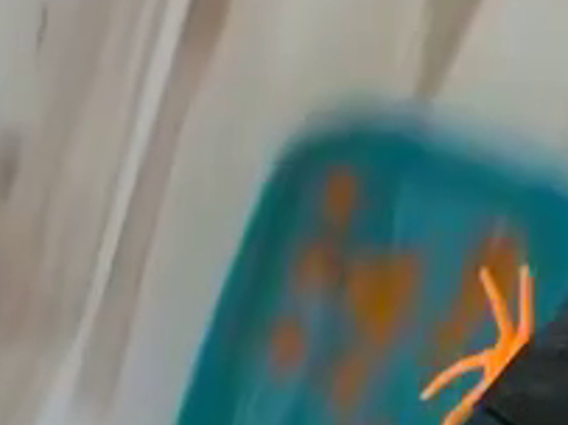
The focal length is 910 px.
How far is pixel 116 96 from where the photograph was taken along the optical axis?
1.335 ft

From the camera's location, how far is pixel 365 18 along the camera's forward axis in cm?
40.5

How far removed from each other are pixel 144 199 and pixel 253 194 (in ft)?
0.145

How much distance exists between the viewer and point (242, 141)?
0.409 meters

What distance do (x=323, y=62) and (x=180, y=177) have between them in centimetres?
7.8

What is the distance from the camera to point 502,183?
1.335 ft

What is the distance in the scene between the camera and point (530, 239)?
401mm

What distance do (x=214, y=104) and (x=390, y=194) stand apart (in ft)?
0.275

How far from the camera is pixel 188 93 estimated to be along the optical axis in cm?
40.7

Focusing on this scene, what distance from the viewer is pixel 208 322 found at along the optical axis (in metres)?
0.415

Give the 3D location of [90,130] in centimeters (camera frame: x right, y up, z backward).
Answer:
(-7.6, 3.5, -40.8)

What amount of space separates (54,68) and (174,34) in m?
0.049

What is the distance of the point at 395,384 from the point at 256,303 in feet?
0.235

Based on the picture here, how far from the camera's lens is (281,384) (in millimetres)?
411

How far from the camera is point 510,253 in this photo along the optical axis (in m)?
0.403

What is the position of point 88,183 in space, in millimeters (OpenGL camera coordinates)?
(-77, 13, -410)

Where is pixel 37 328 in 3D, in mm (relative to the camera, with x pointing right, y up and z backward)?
(-97, -47, -415)

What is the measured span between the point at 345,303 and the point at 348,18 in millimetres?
126
